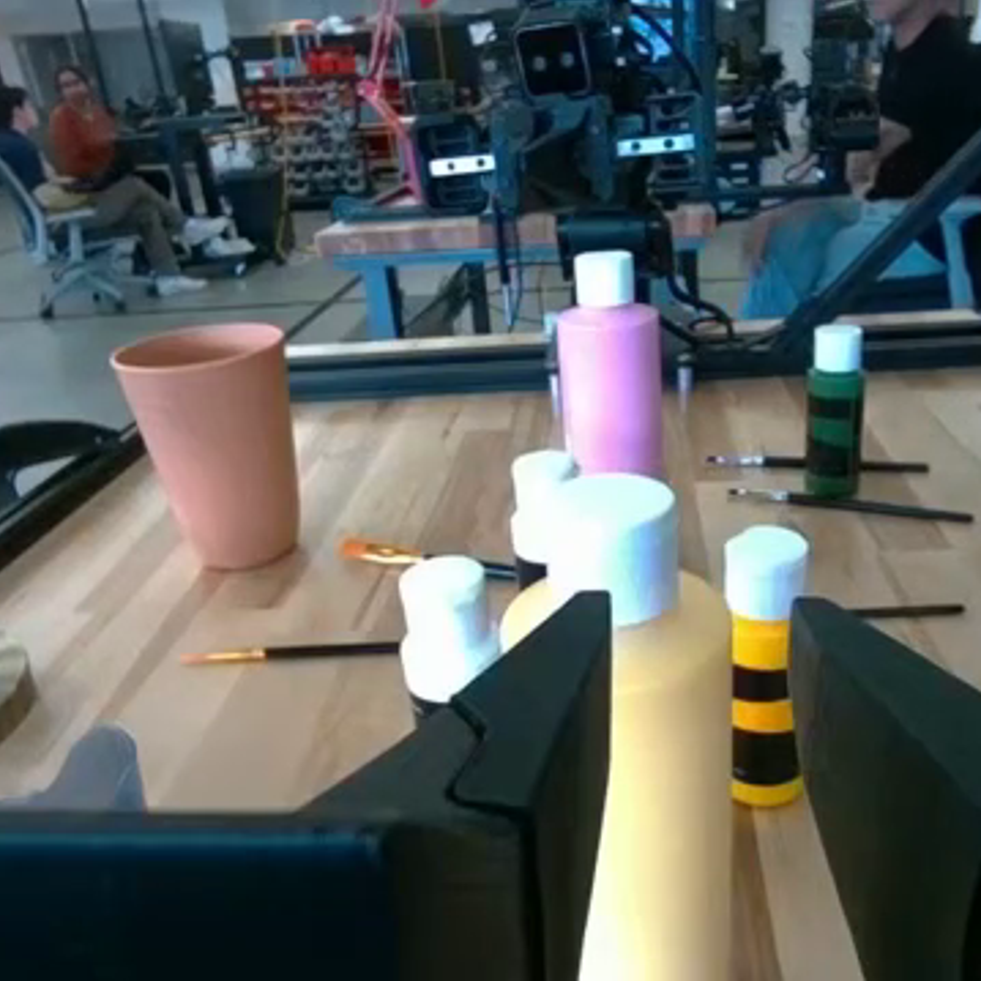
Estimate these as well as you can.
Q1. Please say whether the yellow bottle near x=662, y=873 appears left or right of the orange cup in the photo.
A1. right

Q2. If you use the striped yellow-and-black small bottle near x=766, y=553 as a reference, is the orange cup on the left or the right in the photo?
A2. left

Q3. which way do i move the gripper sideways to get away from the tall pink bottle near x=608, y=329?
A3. right

